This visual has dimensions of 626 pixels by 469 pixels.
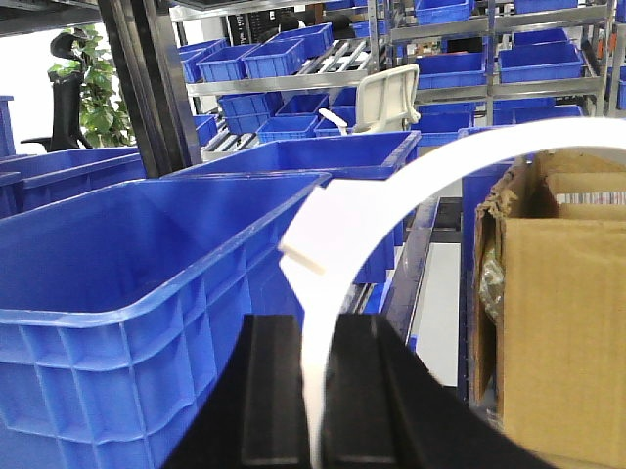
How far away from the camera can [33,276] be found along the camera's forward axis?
55.1 cm

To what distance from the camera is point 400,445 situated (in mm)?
74

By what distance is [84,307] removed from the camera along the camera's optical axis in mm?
621

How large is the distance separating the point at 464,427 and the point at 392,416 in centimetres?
1.2

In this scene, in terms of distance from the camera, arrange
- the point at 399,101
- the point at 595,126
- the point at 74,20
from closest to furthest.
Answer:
the point at 595,126 → the point at 74,20 → the point at 399,101

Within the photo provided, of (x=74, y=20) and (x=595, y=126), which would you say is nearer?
(x=595, y=126)

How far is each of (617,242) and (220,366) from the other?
0.249 meters

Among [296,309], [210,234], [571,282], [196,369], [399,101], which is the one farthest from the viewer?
[399,101]

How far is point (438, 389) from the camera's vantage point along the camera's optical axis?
82 millimetres

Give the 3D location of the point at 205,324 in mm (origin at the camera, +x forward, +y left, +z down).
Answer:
(307, 67, 66)

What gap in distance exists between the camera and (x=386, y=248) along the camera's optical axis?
66.7cm

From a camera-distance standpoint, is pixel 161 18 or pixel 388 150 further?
pixel 388 150

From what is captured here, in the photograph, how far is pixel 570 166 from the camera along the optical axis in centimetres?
56.3

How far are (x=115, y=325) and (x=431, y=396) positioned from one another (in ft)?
0.645

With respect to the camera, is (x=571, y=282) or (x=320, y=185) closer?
(x=571, y=282)

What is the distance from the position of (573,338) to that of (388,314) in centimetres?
32.2

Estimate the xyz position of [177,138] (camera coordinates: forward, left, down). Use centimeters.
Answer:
(95.4, 26.4, -16.3)

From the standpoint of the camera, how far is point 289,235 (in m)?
0.116

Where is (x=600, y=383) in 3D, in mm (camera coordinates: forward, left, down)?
(281, -165, 93)

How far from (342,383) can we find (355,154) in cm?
100.9

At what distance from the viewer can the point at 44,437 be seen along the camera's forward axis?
27.6 cm

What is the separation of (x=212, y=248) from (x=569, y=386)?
50.7 centimetres

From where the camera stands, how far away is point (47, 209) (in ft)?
1.882
